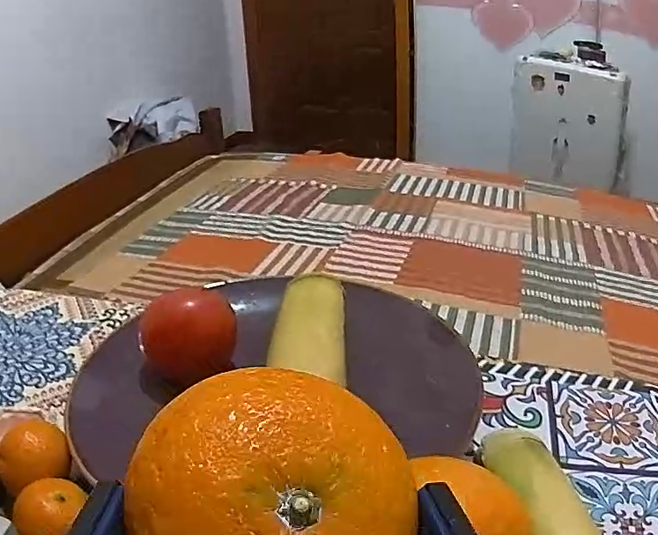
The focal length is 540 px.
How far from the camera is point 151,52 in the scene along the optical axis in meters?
2.095

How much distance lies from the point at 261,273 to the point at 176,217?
0.314m

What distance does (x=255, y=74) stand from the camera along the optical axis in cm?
277.8

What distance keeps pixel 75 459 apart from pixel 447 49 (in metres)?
2.028

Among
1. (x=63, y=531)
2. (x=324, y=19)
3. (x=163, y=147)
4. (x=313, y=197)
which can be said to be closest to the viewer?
(x=63, y=531)

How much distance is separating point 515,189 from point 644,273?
40.0 cm

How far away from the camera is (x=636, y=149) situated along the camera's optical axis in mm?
1811

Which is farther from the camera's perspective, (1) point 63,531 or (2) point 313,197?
(2) point 313,197

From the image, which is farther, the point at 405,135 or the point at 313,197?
the point at 405,135

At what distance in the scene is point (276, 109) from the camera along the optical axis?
111.82 inches

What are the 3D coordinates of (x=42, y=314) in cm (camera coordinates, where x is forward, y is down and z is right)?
(35.9, 2.9, -20.8)

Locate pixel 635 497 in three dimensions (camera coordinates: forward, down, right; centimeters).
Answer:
(20.1, 9.5, 14.2)

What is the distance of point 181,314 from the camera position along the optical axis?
0.820ft

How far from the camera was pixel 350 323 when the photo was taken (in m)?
0.302

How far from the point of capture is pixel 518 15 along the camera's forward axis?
5.826 ft

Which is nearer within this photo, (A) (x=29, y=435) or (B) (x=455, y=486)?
(B) (x=455, y=486)

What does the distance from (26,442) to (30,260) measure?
29.26 inches

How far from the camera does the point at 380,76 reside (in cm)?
257.5

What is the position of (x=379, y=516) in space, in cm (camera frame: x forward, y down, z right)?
(9.4, 4.6, 1.0)

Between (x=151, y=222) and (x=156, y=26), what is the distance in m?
1.497

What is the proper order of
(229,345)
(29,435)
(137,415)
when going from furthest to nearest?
1. (229,345)
2. (137,415)
3. (29,435)

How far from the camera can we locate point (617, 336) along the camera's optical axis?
65.1cm

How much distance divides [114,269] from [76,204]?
0.194 m
